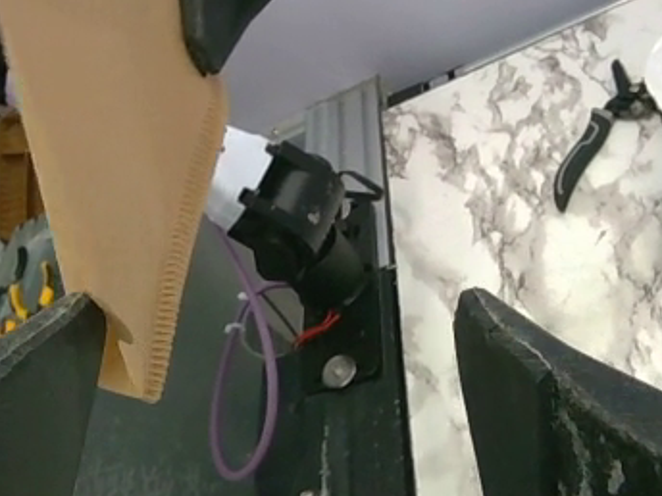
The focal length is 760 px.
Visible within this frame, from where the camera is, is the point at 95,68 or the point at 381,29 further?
the point at 381,29

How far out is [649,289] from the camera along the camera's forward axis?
522mm

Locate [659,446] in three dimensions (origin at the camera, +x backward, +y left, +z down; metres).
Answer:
(-0.072, -0.031, 0.019)

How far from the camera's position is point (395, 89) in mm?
858

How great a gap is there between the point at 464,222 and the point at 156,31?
49.4cm

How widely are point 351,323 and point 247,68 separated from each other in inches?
13.99

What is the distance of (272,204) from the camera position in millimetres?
553

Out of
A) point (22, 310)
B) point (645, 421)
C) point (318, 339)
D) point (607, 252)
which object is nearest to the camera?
point (645, 421)

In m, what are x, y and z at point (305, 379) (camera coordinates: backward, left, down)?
(-0.623, 0.022, 0.107)

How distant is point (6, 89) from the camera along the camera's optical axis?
51.5 cm

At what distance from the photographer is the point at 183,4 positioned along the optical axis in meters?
0.190

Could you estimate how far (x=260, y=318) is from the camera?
22.27 inches

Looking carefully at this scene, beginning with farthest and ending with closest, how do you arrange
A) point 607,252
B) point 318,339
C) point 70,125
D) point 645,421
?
1. point 318,339
2. point 607,252
3. point 70,125
4. point 645,421

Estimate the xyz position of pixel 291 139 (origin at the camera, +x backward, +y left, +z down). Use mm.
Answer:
(-865, 46, -126)

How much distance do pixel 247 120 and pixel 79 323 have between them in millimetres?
780

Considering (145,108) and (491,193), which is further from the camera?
(491,193)

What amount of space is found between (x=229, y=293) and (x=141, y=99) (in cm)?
58.4

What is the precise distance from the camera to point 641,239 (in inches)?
21.60

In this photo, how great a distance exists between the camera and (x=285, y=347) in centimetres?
66.3

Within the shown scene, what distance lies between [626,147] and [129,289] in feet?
1.766

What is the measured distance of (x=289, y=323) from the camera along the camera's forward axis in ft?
2.215

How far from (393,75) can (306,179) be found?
323 mm

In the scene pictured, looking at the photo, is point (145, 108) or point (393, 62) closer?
point (145, 108)
